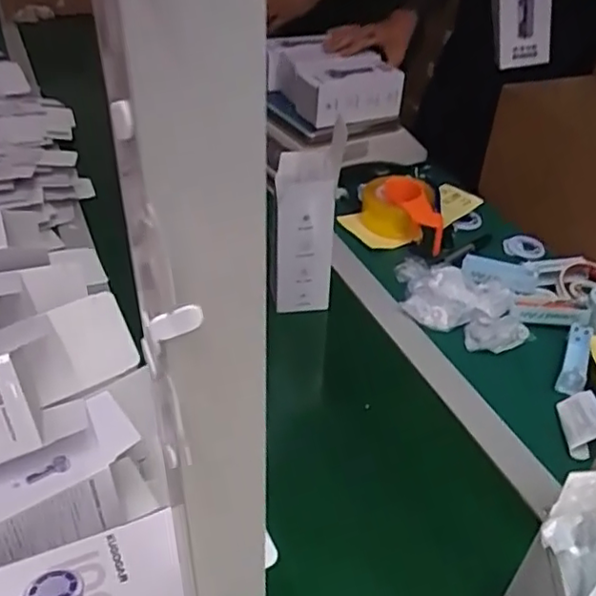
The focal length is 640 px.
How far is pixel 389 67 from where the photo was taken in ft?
3.523

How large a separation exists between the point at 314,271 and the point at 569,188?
77.5cm

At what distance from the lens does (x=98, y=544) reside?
41.7 cm

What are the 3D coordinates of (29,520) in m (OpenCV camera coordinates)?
(-0.187, 0.154, 0.445)

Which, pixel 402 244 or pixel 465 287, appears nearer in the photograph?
pixel 465 287

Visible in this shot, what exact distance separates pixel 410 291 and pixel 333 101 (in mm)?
349

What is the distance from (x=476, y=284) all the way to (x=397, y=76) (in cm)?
39.0

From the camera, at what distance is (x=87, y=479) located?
46.4 cm

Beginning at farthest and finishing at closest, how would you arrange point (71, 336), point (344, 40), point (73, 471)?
point (344, 40) > point (71, 336) > point (73, 471)

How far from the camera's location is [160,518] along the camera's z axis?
1.437 feet

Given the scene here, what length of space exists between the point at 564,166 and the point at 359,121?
49.6 centimetres

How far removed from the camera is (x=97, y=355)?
522mm

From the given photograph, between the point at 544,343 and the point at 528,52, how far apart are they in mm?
429

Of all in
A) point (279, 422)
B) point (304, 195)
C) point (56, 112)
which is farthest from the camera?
point (56, 112)

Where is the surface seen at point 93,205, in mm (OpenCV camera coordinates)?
(-334, -151, 1057)

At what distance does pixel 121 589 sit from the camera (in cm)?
39.9

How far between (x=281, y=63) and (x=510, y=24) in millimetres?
392

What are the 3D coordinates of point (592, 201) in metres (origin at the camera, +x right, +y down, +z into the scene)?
(0.617, -0.201, 1.328)

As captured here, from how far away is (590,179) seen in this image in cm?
129.5

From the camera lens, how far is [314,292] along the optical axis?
824mm

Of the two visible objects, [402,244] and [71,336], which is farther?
[402,244]

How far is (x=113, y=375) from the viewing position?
530mm
